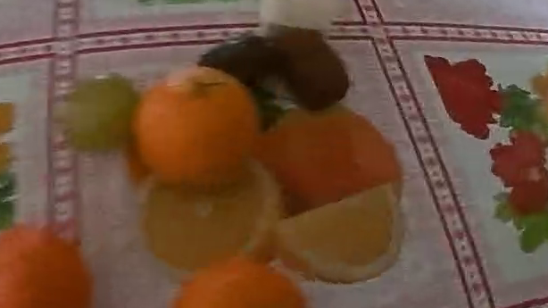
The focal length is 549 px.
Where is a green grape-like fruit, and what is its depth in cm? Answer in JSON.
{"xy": [97, 113], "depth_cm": 15.5}
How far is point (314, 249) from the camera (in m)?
0.16
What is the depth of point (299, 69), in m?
0.18
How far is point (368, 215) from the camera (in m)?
0.17
